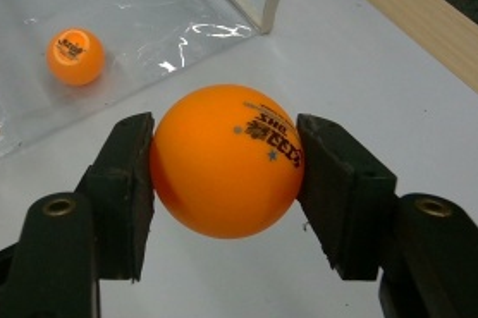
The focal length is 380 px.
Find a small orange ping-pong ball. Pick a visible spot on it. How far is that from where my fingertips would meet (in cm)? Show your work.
Where the fingertips would meet: pixel (223, 143), depth ≈ 11.2 cm
Small orange ping-pong ball: pixel (76, 57), depth ≈ 25.1 cm
Ahead = object depth − fingertip depth = 25.1 − 11.2 = 13.9 cm
Right of the fingertips ≈ -8.8 cm
Down from the fingertips ≈ -5.0 cm
Total distance = √(ahead² + right² + down²) = √(13.9² + (-8.8)² + (-5.0)²) = 17.2 cm
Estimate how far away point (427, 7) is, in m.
0.373
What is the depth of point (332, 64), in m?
0.303
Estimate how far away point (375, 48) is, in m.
0.314
